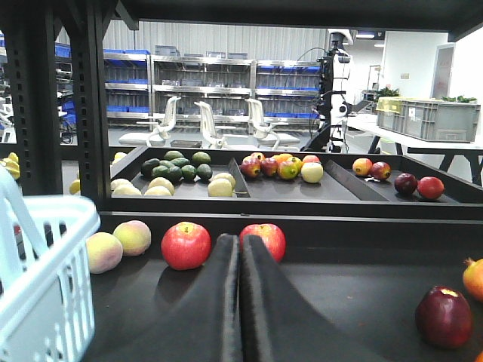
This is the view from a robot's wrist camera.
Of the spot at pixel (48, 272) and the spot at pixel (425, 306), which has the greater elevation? the spot at pixel (48, 272)
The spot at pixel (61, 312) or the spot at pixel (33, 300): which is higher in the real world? the spot at pixel (33, 300)
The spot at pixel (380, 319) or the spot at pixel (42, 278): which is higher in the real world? the spot at pixel (42, 278)
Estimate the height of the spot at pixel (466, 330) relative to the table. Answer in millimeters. about 49 millimeters
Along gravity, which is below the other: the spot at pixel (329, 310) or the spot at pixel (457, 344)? the spot at pixel (329, 310)
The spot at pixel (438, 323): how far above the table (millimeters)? about 55 millimeters
